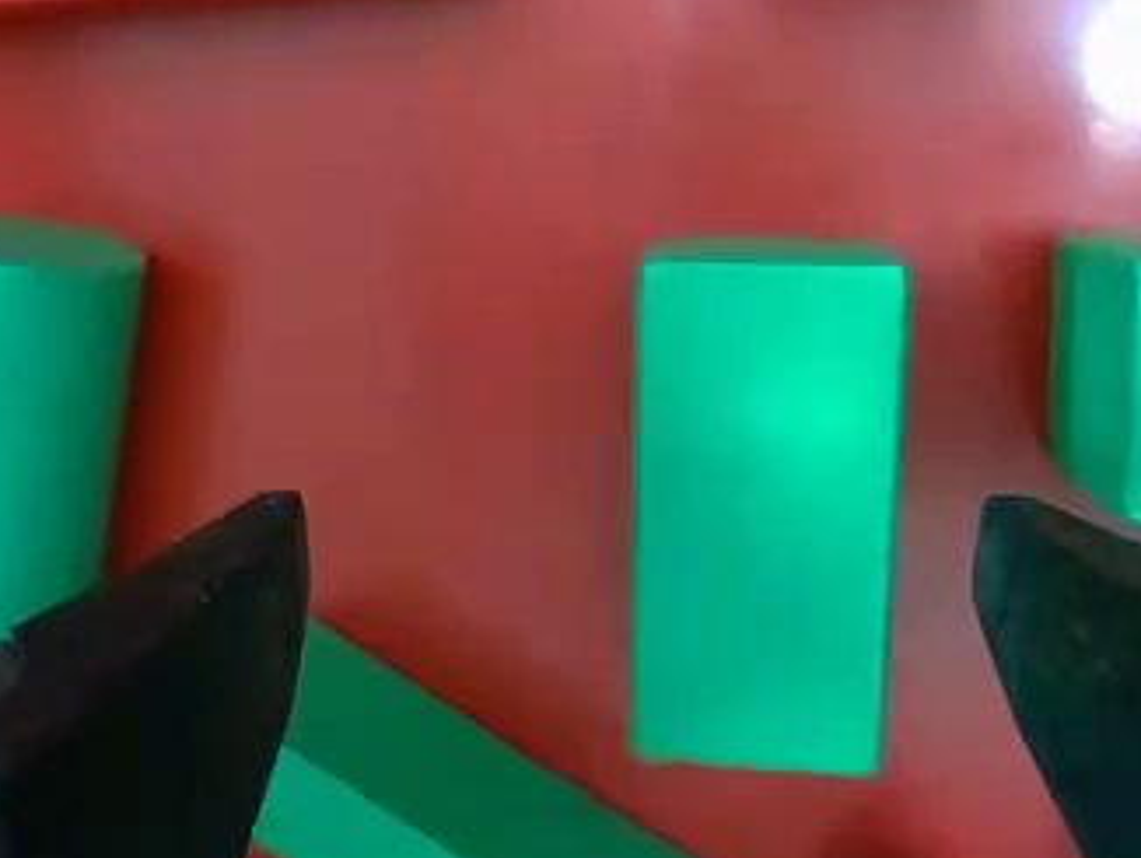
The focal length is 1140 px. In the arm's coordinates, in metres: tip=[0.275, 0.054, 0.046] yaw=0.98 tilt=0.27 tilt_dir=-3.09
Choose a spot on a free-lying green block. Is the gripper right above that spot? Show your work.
Free-lying green block: pixel (764, 548)
Spot straight below the gripper: (658, 496)
Offset right in the image ~ 0.012 m
Offset up in the image ~ -0.005 m
Image right, in the arm's axes = (cos(yaw), sin(yaw)) = (cos(0.98), sin(0.98)) = (0.557, 0.830)
Image up, in the arm's axes = (-sin(yaw), cos(yaw)) = (-0.830, 0.557)
Move = offset right * image right + offset up * image up = 0.012 * (0.557, 0.830) + (-0.005) * (-0.830, 0.557) = (0.011, 0.007) m
Target = tip + move = (0.275, 0.054) + (0.011, 0.007) = (0.286, 0.061) m
Length of the move = sqrt(0.011**2 + 0.007**2) = 0.013 m
Lined up (within 0.02 m)? 0.013 < 0.02, so yes
